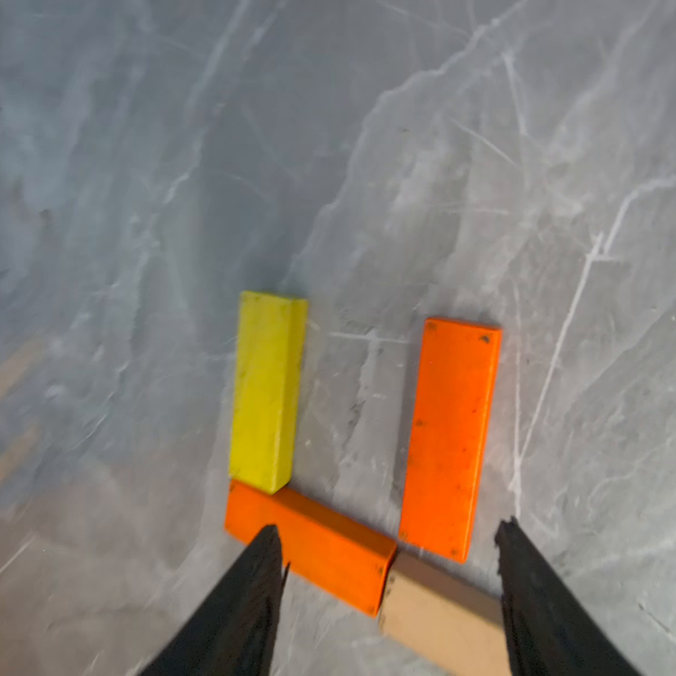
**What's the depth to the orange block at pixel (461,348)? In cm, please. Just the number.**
15

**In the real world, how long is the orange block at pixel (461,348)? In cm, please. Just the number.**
9

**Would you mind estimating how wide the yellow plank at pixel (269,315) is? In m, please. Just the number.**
0.03

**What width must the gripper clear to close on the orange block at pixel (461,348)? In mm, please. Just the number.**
29

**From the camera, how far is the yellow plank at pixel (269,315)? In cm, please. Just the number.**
18

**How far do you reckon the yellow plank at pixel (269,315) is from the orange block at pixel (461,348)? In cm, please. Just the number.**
9

